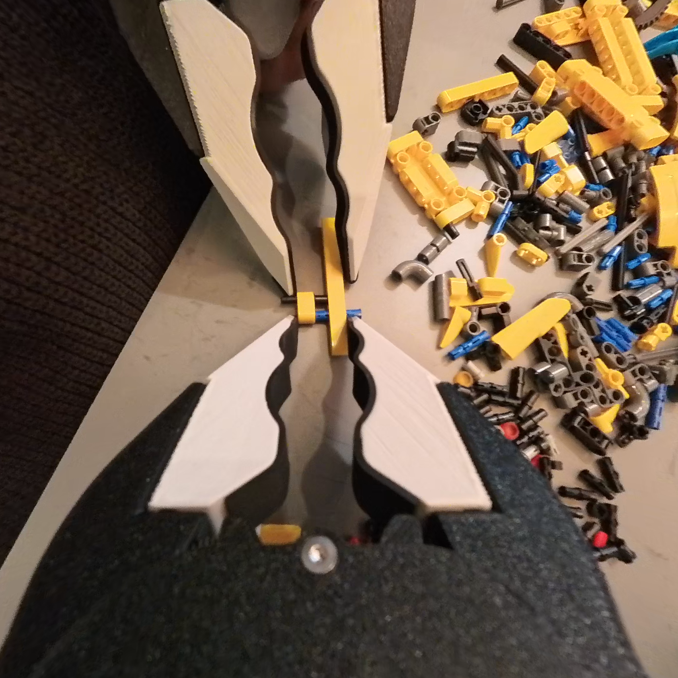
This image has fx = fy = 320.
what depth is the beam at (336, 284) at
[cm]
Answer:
15.8 cm
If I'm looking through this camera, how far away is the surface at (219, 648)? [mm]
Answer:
40 mm
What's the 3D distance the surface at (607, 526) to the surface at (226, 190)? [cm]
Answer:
22.1 cm
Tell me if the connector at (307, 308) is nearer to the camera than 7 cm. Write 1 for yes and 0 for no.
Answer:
0
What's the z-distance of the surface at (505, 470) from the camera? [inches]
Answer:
2.8 in
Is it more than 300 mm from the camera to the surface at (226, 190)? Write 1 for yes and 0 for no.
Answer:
0
